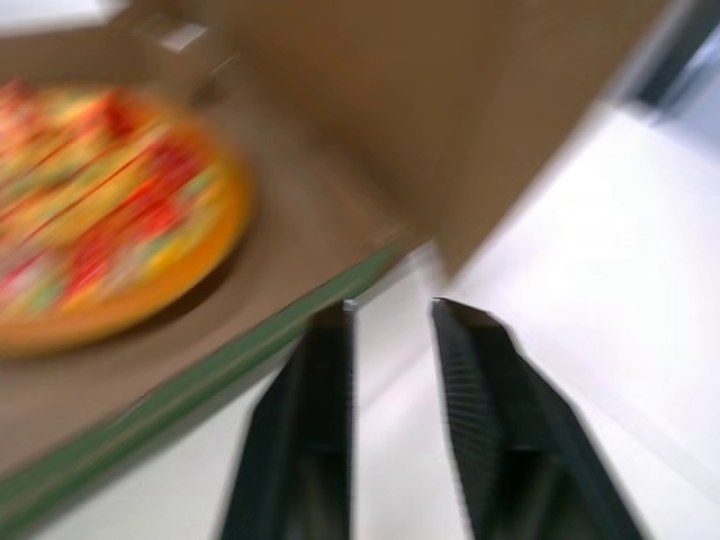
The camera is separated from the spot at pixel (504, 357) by 7 centimeters.
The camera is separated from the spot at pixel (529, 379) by 7 centimeters.
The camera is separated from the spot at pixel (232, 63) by 28 centimeters.
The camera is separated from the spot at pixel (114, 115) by 23 centimeters.
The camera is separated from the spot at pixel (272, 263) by 21 centimeters.
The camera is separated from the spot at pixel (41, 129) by 22 centimeters.
